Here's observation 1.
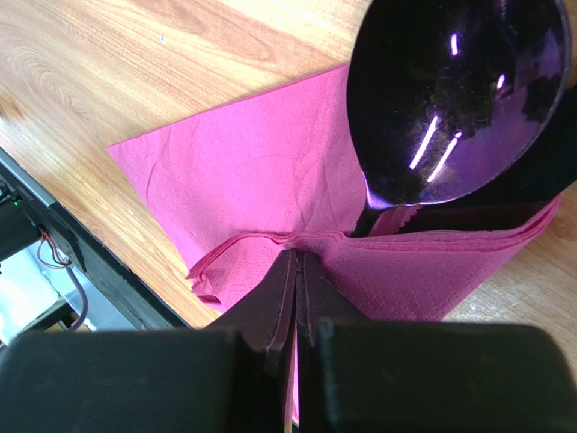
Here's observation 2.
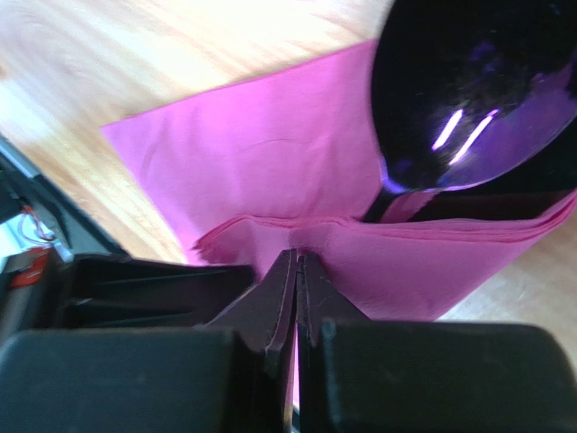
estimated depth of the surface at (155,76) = 16 centimetres
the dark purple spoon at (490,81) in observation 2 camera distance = 7 centimetres
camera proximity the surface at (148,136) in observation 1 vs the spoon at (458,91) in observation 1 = The spoon at (458,91) in observation 1
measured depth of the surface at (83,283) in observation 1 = 55 centimetres
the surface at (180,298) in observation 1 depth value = 31 centimetres
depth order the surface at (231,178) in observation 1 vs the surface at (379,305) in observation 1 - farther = The surface at (231,178) in observation 1
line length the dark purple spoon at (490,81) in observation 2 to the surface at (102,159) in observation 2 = 24 centimetres
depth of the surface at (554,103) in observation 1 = 6 centimetres
